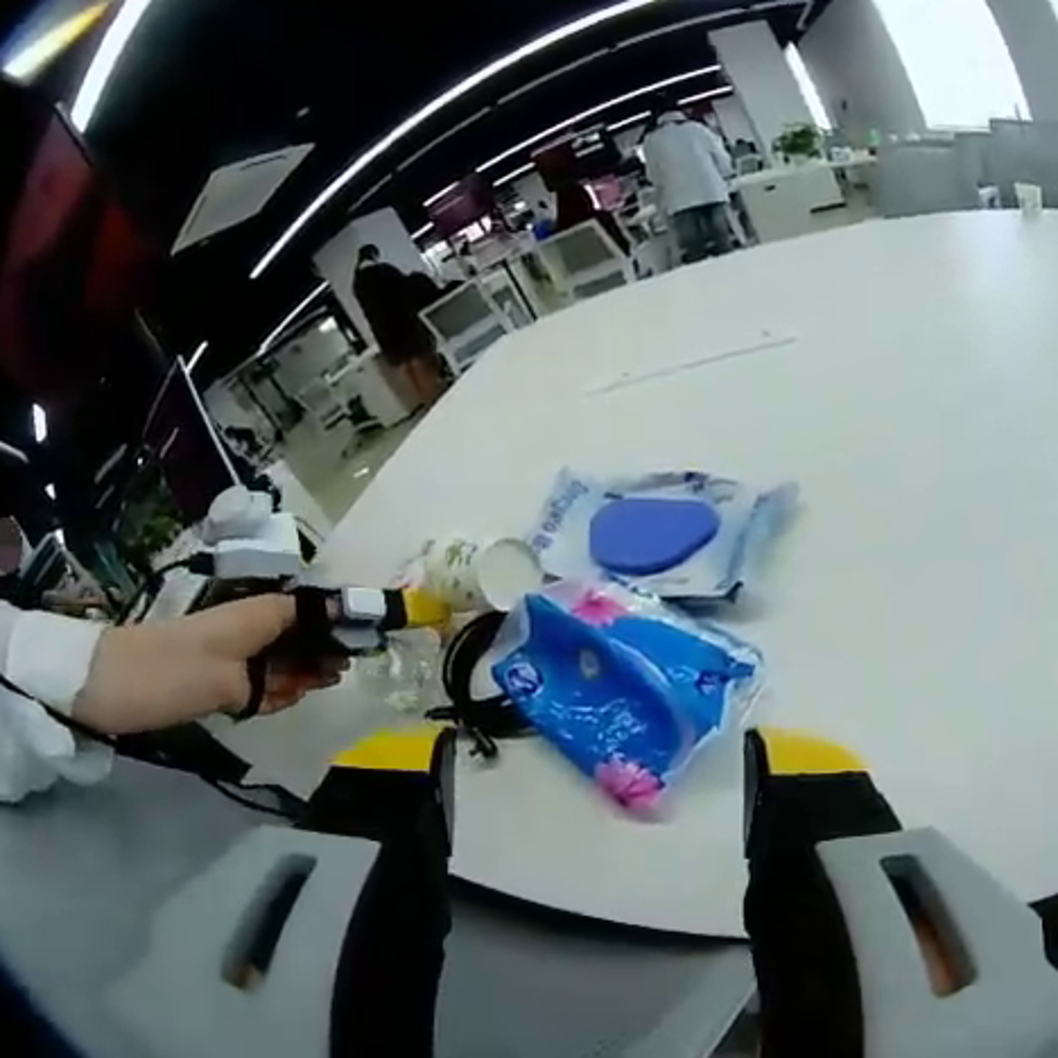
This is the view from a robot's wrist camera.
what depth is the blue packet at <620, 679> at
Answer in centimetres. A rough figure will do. about 25 centimetres
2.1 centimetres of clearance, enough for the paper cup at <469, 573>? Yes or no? no
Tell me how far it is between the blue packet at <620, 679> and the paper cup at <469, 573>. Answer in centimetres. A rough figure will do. about 13 centimetres
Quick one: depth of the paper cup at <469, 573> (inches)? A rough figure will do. about 13 inches
